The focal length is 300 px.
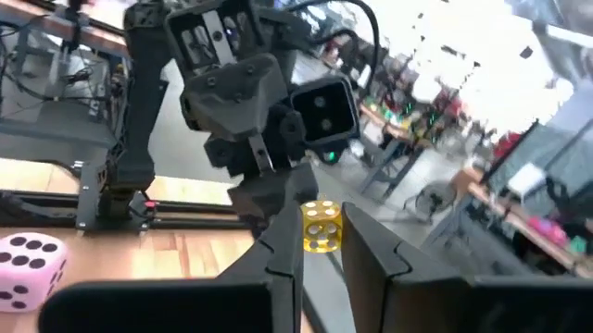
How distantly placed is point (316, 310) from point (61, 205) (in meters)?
0.556

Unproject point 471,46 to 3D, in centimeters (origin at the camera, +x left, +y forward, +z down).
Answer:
(-234.3, 399.2, -158.2)

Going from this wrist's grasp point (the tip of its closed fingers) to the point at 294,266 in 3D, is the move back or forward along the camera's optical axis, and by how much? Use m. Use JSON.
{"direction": "back", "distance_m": 0.045}

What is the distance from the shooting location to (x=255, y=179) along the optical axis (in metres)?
0.242

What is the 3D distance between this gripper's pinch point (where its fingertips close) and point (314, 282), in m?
0.691

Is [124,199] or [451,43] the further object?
[451,43]

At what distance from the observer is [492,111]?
393.4cm

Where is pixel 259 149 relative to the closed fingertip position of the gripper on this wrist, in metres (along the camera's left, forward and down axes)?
(0.039, 0.130, -0.031)

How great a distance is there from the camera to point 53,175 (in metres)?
0.630

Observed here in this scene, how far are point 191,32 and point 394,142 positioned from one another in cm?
347.3

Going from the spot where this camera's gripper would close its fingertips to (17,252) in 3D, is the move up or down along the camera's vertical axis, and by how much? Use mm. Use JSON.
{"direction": "down", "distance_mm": 100}

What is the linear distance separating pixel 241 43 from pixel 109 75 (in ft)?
8.859

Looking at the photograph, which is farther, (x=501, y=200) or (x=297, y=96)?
(x=501, y=200)

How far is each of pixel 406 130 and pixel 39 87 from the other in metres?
3.368

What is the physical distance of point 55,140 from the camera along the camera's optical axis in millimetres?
1623

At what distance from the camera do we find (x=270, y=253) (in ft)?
0.225

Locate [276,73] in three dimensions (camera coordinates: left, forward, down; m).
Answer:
(0.014, 0.214, -0.065)

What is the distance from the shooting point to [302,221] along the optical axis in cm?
9.6

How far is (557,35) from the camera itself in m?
3.601

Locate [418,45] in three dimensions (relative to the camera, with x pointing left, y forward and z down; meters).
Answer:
(-1.765, 4.315, -1.719)

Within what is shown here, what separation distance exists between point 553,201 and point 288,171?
10.629 feet

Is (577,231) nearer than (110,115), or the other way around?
(110,115)

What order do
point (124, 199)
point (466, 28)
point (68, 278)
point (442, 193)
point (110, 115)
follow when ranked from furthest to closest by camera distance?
point (466, 28) > point (442, 193) > point (110, 115) > point (124, 199) > point (68, 278)

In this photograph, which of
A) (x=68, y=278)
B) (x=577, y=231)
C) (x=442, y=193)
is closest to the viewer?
(x=68, y=278)

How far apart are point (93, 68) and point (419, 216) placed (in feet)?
12.432

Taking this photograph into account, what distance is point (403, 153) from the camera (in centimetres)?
364.5

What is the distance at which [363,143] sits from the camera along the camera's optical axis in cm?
376.9
